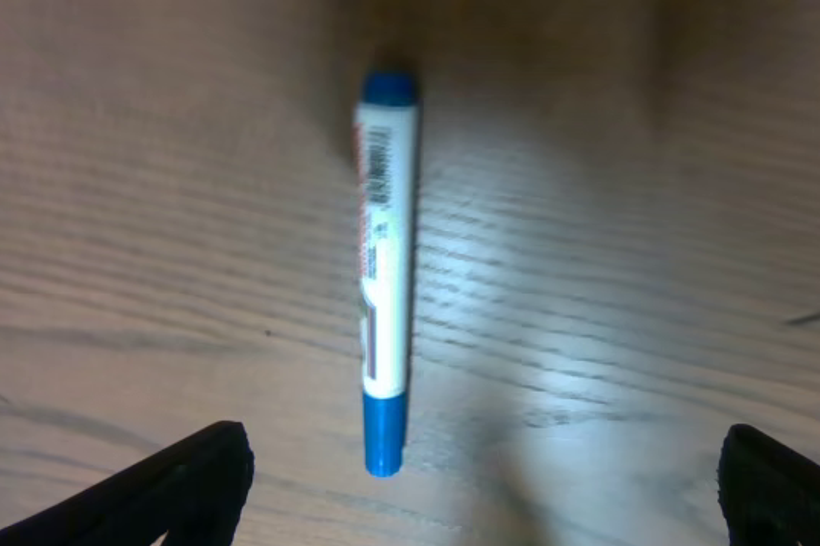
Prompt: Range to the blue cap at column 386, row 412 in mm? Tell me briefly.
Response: The depth of the blue cap at column 386, row 412 is 167 millimetres.

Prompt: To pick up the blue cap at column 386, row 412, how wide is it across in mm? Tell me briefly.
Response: To fit around the blue cap at column 386, row 412, the fingers should spread 14 millimetres.

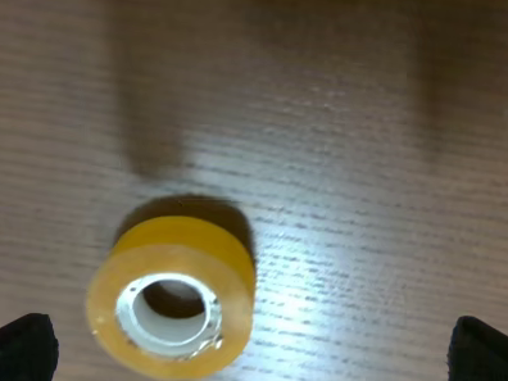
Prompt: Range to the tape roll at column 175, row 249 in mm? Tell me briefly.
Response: The depth of the tape roll at column 175, row 249 is 124 millimetres.

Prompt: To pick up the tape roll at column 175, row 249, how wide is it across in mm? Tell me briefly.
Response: To fit around the tape roll at column 175, row 249, the fingers should spread 52 millimetres.

